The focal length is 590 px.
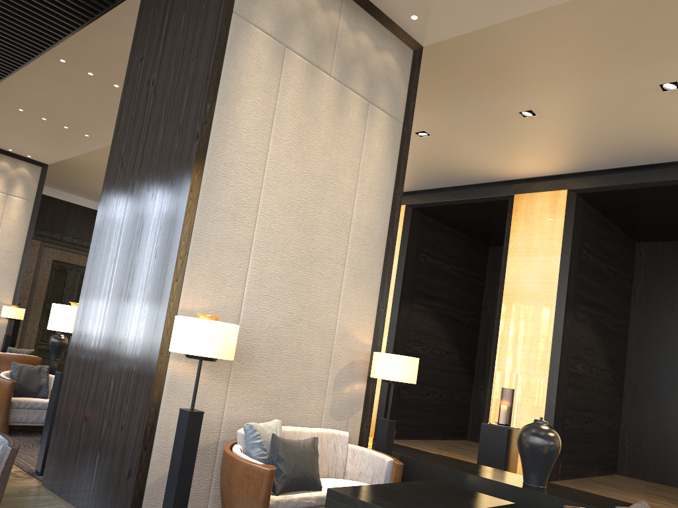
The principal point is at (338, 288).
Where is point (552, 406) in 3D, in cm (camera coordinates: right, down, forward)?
(298, 165, 818)

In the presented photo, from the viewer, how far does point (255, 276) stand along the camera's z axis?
13.4 ft

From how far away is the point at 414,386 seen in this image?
1073cm

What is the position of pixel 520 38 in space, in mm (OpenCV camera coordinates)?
(1687, -2323, 5441)

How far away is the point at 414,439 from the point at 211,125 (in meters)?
8.27

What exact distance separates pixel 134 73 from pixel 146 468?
2970 mm

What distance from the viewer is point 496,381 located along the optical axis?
8.19 m

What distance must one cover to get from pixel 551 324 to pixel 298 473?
5.79 metres

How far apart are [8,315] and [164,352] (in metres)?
8.70

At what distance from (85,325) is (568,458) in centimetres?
709

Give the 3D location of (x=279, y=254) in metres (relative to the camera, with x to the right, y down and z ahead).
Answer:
(-0.43, -0.24, 4.24)

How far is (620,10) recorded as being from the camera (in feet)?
15.9

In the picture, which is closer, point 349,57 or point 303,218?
point 303,218

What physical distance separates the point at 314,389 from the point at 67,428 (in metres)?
1.78

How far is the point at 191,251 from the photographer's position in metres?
3.71

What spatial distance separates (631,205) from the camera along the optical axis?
28.6 feet

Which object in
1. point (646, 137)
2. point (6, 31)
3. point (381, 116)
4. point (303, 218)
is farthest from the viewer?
point (646, 137)

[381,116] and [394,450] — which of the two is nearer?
[381,116]

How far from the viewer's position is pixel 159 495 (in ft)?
11.8

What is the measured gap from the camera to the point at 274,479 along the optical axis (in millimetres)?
3547

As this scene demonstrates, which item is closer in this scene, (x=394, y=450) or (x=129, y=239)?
(x=129, y=239)

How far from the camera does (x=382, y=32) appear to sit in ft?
16.5

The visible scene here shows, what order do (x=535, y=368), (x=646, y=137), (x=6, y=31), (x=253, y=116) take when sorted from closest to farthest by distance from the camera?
(x=253, y=116) < (x=6, y=31) < (x=646, y=137) < (x=535, y=368)
